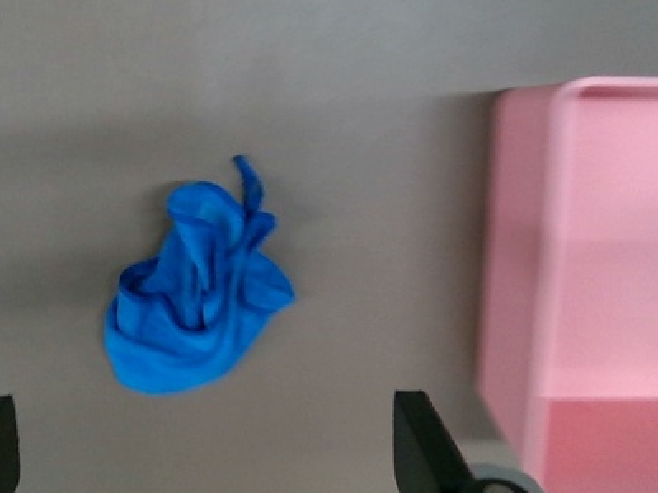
**Which horizontal direction in the frame should the gripper slide to line up with the pink bin at pixel 627,343?**
right

**To line up with the blue cloth at pixel 190,305, should the gripper slide right or left?**
left

